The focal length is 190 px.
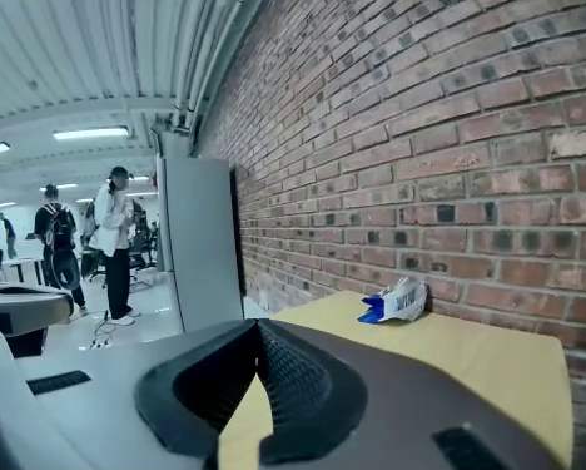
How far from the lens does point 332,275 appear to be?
0.730 meters

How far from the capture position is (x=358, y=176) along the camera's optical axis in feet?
1.904

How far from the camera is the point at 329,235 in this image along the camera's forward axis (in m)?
0.719

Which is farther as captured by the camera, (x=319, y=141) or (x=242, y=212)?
(x=242, y=212)

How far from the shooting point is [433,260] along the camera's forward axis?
43.3cm

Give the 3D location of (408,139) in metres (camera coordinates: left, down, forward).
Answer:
(-0.309, -0.240, 0.434)

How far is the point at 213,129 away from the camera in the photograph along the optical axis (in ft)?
6.284

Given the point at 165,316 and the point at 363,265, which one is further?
the point at 165,316

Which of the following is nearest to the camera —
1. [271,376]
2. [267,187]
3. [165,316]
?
[271,376]

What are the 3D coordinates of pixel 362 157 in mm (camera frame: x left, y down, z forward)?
(-221, -236, 557)

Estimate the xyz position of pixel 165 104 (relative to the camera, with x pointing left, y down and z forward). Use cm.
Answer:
(172.3, -184.4, 193.1)

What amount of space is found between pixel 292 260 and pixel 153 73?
267.4cm

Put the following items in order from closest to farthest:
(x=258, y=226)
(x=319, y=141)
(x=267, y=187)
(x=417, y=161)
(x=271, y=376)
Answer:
(x=271, y=376)
(x=417, y=161)
(x=319, y=141)
(x=267, y=187)
(x=258, y=226)

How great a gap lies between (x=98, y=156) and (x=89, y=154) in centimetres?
20.9

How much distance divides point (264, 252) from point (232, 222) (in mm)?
435

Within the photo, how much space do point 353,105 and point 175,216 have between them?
1227mm

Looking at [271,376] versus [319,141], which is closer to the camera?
[271,376]

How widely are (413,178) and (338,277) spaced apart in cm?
41.9

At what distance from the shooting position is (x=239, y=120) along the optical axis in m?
1.268

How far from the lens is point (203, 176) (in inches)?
49.70

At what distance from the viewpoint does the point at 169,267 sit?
1144 mm

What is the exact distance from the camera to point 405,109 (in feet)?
1.373

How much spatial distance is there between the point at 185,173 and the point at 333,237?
112.6cm
